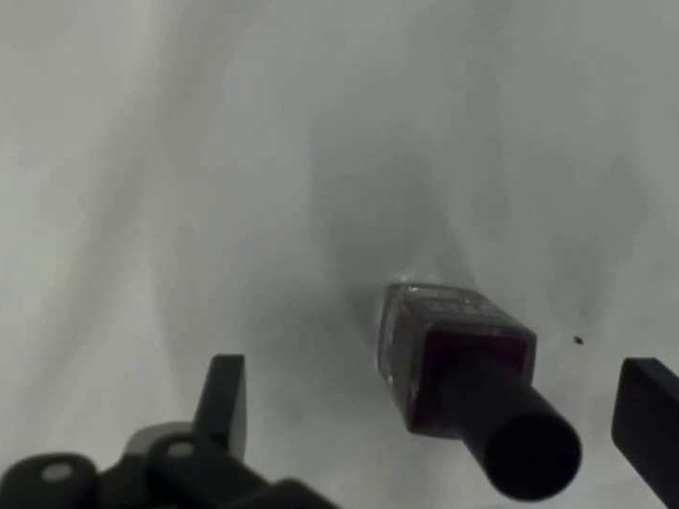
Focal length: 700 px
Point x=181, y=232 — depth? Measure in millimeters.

approximately 189 mm

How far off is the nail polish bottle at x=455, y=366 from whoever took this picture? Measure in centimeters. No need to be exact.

approximately 15 cm

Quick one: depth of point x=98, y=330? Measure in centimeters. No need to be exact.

approximately 19 cm

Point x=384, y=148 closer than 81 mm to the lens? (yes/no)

no

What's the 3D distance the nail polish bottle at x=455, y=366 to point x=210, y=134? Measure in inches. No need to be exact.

approximately 3 in

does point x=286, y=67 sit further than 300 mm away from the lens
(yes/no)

no

